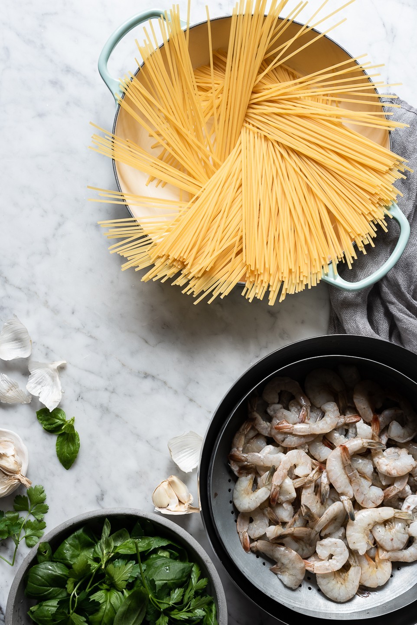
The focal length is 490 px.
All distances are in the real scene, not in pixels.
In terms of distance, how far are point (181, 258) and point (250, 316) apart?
19 centimetres

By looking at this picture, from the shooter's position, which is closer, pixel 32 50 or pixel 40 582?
pixel 40 582

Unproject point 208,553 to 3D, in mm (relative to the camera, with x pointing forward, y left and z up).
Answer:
(826, 0, -402)

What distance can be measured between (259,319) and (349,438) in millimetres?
246

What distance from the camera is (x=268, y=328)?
870 millimetres

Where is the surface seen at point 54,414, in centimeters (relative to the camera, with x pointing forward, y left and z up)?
(85, 26, -18)

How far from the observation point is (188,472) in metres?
0.84

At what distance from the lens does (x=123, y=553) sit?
27.8 inches

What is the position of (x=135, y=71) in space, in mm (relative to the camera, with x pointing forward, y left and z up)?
(779, 114, 380)

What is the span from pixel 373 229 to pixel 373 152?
0.40ft

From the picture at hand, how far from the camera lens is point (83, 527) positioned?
73 centimetres

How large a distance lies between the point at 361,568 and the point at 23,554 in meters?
0.55

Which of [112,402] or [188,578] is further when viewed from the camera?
[112,402]

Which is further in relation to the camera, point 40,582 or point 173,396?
point 173,396

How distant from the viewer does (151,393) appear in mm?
855

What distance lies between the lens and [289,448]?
2.54ft

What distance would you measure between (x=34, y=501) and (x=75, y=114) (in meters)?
0.67

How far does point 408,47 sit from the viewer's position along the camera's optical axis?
0.89 meters

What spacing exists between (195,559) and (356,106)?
0.75m

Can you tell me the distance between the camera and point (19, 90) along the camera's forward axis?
0.87 metres

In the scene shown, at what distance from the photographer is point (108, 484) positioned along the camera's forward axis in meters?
0.84
